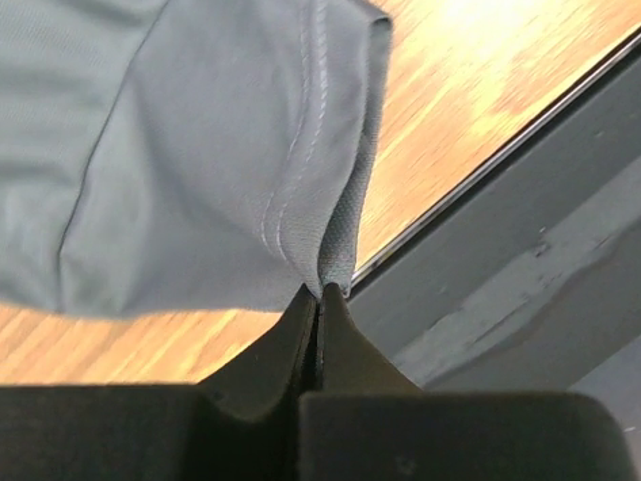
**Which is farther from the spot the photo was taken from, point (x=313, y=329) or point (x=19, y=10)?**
Point (x=19, y=10), it's more distant.

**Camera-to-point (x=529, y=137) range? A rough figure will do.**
About 23 centimetres.

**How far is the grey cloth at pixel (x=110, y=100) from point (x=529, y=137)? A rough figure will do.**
Around 18 centimetres, point to point.

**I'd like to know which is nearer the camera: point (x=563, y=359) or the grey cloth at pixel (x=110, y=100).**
The grey cloth at pixel (x=110, y=100) is the nearer one.

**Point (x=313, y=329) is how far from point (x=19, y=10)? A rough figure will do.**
The distance is about 18 centimetres.

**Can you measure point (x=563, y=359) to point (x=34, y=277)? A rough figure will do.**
It's about 26 centimetres.

